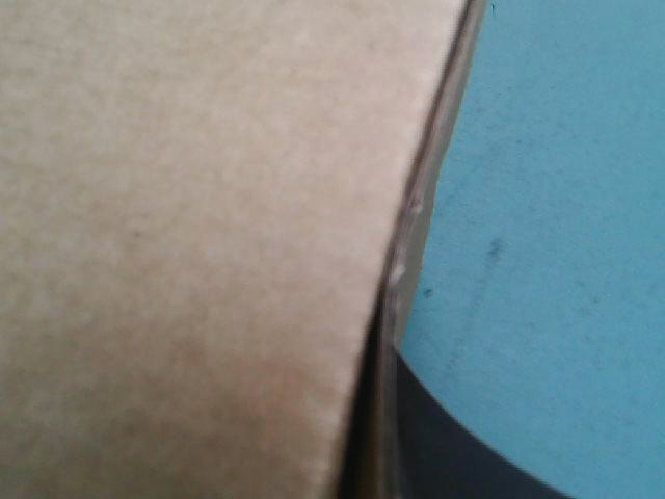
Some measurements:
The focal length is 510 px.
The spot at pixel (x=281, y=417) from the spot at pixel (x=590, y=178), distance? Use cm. 20.9 cm
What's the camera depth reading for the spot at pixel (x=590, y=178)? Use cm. 23.2 cm
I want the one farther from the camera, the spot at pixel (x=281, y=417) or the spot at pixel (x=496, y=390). The spot at pixel (x=496, y=390)
